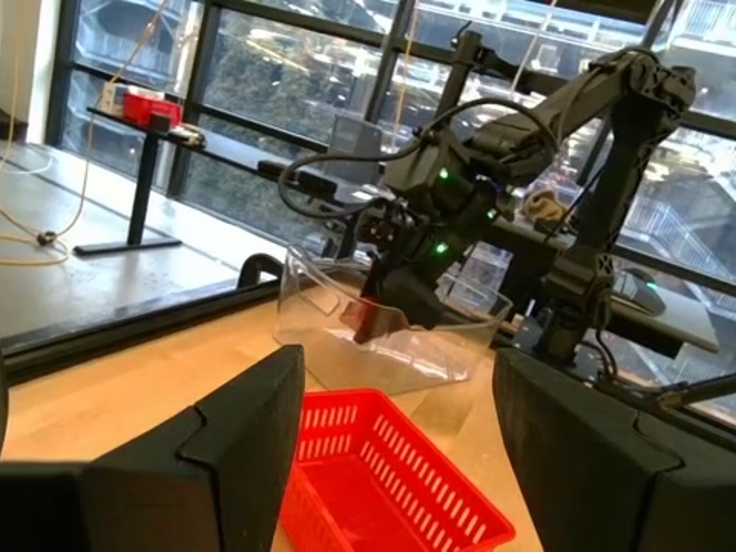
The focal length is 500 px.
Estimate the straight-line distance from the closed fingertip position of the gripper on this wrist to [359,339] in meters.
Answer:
0.388

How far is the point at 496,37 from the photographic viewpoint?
10.321 feet

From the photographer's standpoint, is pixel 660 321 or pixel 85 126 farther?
pixel 85 126

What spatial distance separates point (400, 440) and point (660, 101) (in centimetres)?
52.0

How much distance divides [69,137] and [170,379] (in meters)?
5.144

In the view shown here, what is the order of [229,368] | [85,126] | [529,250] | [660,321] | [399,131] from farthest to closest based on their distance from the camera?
[85,126] > [399,131] > [529,250] > [660,321] > [229,368]

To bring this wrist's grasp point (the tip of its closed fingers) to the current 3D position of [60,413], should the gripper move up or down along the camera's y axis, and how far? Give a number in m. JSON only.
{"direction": "down", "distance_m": 0.077}

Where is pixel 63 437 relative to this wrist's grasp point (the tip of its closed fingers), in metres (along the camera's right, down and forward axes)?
(-0.210, 0.088, 0.212)

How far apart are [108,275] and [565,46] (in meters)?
2.960

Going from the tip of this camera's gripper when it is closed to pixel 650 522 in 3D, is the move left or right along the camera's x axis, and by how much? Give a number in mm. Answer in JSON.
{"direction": "right", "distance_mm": 27}

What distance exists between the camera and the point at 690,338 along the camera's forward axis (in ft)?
3.234

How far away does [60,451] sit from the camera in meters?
0.310

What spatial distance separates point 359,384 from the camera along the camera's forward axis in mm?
509

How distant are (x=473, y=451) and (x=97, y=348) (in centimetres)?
35.1

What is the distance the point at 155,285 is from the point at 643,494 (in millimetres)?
2901

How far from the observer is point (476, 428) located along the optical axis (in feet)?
1.685

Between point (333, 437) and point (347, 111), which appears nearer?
point (333, 437)

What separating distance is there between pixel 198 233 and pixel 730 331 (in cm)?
356.7

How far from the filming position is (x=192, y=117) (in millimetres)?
3999

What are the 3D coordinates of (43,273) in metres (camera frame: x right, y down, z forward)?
(-1.623, -0.011, 2.410)

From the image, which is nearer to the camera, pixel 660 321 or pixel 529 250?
pixel 660 321

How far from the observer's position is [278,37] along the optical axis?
3.621 metres

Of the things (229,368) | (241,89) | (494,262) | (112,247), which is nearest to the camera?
(229,368)

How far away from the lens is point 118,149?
426.1 cm

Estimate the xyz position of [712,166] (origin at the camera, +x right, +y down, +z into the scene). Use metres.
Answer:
(1.935, -0.617, 2.843)

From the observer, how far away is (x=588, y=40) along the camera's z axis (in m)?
2.976

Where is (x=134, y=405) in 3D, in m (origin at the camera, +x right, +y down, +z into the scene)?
(-0.180, 0.100, 0.374)
